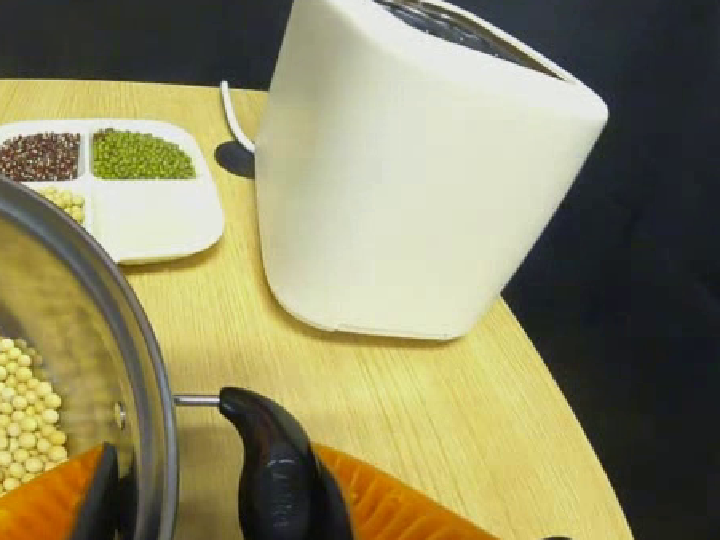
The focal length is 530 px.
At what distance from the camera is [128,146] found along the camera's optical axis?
321mm

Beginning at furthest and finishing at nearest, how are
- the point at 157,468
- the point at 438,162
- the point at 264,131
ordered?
the point at 264,131
the point at 438,162
the point at 157,468

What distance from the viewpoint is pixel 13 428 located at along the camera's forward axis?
15.0cm

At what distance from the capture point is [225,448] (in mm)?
196

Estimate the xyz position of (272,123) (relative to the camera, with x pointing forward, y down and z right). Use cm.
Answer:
(31.6, -10.8, -5.4)

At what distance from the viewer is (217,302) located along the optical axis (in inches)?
10.09

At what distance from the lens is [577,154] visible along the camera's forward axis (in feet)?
0.68

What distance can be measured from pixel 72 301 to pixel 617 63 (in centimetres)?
72.3

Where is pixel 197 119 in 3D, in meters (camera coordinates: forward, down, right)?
(0.407, -0.149, -0.136)

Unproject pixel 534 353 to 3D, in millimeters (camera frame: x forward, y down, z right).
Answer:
(313, 60, 115)

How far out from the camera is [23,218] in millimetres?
153

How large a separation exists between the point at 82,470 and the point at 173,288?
0.494 feet

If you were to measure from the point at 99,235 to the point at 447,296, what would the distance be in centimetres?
18.7

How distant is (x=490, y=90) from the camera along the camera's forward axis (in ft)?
0.59

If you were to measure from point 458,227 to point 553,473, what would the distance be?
0.521 ft

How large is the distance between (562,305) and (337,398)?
0.58m

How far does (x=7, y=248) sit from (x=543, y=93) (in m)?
0.22

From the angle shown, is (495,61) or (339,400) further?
(339,400)

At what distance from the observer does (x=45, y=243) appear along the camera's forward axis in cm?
15.1

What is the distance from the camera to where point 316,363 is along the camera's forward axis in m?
0.25

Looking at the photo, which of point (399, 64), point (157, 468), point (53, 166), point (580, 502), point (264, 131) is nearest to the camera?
point (157, 468)

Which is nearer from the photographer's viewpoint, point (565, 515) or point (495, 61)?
point (495, 61)

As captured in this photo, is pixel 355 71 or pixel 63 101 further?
pixel 63 101
